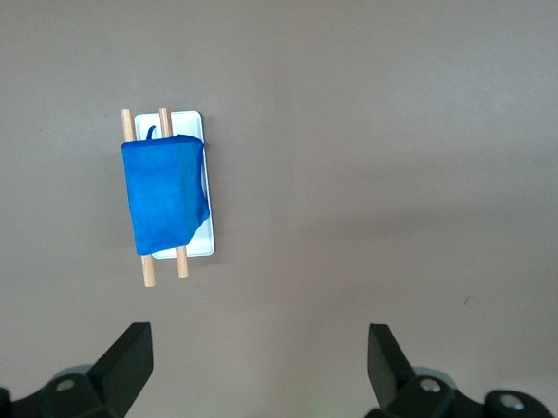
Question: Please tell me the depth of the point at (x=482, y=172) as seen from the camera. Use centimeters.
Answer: 62.5cm

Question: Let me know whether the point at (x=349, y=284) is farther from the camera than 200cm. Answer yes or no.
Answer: no

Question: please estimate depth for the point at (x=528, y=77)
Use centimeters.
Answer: 59.7cm

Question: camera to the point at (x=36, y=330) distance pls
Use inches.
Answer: 26.0in

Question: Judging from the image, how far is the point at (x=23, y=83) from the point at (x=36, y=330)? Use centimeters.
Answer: 42.4cm

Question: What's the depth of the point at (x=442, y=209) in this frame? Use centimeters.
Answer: 63.5cm

